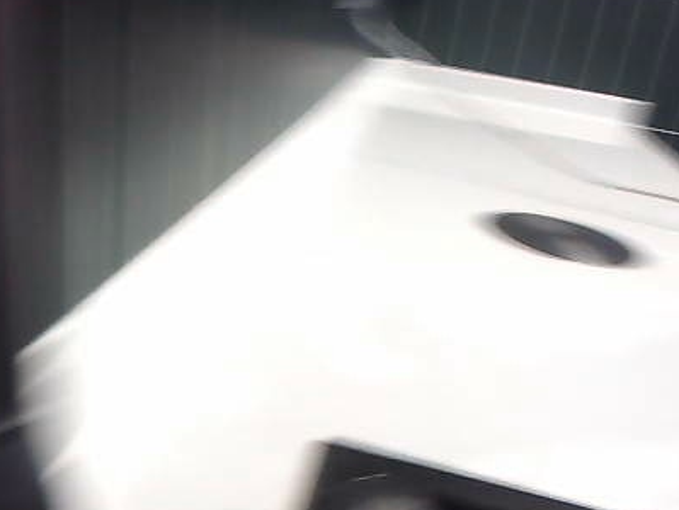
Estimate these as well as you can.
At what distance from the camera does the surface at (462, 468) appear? 39 cm
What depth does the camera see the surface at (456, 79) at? 165 cm
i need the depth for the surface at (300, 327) 51 cm
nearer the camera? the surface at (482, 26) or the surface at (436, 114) the surface at (436, 114)
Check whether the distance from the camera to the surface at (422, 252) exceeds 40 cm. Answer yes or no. yes
